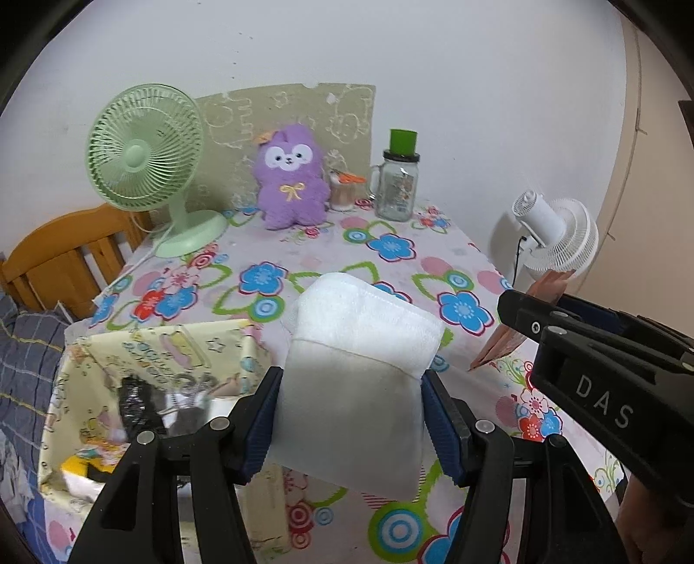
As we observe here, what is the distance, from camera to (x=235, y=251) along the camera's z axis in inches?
16.80

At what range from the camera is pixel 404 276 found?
15.29 inches

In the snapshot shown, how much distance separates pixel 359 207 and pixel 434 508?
56.2 cm

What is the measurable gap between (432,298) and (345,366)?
11.04 inches

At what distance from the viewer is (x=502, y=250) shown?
830 millimetres

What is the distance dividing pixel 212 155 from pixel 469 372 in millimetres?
630

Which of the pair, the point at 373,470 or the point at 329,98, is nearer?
the point at 373,470

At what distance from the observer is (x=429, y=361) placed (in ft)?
0.365

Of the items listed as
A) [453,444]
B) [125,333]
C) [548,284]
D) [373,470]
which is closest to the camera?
[453,444]

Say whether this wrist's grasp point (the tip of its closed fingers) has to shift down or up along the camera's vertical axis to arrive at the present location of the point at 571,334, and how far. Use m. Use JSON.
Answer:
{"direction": "up", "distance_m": 0.025}

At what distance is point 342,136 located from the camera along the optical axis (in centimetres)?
51.0

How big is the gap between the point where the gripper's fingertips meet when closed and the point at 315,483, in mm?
127

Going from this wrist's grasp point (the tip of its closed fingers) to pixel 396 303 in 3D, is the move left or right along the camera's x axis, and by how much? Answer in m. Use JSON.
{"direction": "right", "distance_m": 0.021}

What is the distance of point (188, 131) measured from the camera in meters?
0.276

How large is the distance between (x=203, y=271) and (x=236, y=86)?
396 mm

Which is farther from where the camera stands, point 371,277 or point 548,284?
point 371,277

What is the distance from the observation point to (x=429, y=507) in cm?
16.5

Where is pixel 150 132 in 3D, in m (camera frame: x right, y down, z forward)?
(-0.281, -0.241, 0.238)

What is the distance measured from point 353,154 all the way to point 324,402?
1.925 ft

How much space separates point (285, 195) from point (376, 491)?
47.0cm

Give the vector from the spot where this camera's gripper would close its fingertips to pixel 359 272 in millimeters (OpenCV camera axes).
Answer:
(14, -80, 260)

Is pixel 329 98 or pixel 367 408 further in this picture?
pixel 329 98

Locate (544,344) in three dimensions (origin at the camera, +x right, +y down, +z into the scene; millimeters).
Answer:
(57, 12, 63)

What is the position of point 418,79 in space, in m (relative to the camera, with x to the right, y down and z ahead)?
(0.156, -0.506, 0.430)

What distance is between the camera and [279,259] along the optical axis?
0.413 m

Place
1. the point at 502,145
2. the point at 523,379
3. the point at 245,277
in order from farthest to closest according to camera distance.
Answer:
the point at 502,145 > the point at 245,277 > the point at 523,379

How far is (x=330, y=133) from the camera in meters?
0.502
